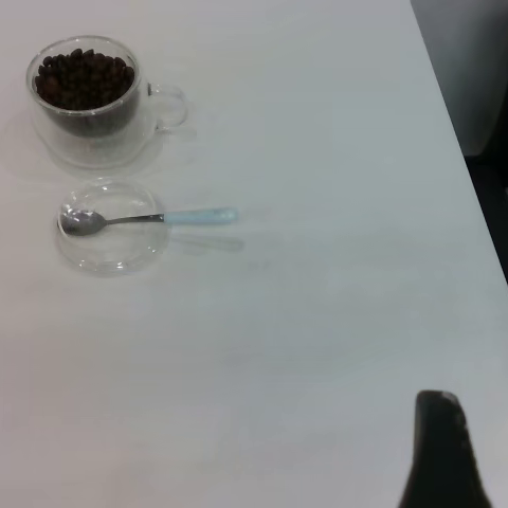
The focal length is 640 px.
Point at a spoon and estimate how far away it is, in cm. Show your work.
Position in the image: (76, 222)
Opposite edges: (59, 222), (233, 221)
Span in pixels = sqrt((233 - 59)**2 + (222 - 221)**2) = 174 px
Physical span ~ 13.8 cm
Depth = focal length * physical span / span in pixels = 640 * 13.8 / 174 = 50.8 cm
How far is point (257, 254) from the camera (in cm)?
53.4
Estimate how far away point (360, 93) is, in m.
0.639
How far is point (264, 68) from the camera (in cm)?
64.3
